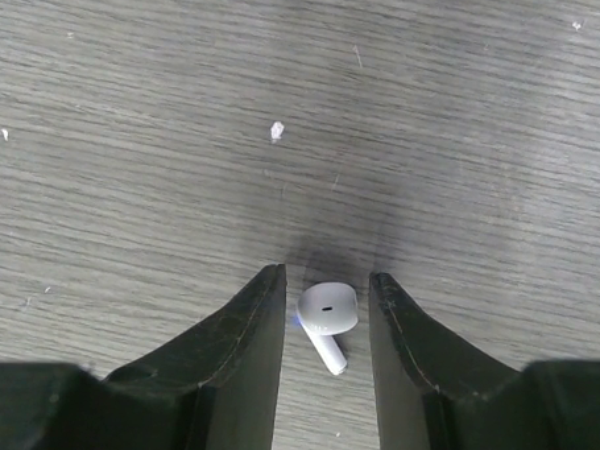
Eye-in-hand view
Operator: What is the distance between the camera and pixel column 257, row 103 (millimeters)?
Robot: About 143 millimeters.
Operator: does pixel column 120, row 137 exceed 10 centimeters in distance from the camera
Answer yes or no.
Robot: yes
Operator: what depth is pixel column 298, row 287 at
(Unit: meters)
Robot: Maybe 0.158 meters.
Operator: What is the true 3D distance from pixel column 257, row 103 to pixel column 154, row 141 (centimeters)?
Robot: Close to 3.2 centimeters.
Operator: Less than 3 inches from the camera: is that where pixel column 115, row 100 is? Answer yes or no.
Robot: no
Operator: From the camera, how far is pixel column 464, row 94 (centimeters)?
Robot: Roughly 13.4 centimeters from the viewpoint.
